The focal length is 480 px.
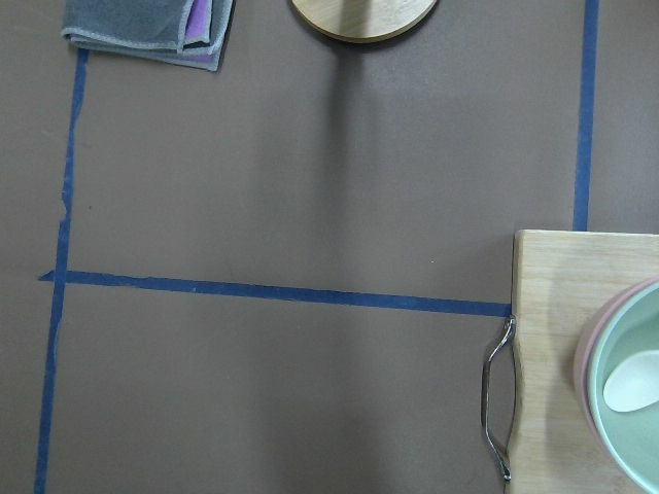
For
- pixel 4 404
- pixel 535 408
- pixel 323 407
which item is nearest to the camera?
pixel 535 408

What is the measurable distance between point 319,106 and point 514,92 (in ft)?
0.49

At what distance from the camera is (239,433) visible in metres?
0.37

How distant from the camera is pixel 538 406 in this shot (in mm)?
333

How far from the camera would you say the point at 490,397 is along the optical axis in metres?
0.35

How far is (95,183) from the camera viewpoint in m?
0.39

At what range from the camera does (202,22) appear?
0.37 metres

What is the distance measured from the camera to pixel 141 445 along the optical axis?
0.38m

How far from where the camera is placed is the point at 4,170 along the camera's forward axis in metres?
0.40

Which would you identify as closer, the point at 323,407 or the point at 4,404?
the point at 323,407

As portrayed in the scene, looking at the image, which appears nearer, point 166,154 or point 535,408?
point 535,408

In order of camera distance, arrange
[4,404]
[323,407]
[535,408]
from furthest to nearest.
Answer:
[4,404], [323,407], [535,408]

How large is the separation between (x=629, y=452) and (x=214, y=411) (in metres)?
0.28

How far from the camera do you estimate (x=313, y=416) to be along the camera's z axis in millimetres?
364

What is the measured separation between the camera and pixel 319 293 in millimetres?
367

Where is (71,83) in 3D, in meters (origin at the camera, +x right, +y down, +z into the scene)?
(-0.216, -0.134, 0.395)

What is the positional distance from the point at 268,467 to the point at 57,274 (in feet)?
0.76

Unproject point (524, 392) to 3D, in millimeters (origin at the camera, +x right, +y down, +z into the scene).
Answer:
(136, 104, 335)

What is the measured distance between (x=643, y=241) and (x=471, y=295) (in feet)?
0.40

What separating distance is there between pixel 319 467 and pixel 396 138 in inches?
10.18

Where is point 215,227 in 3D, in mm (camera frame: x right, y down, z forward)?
(-91, -14, 378)

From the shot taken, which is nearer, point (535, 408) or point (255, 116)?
point (535, 408)

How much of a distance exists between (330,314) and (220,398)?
0.355 feet
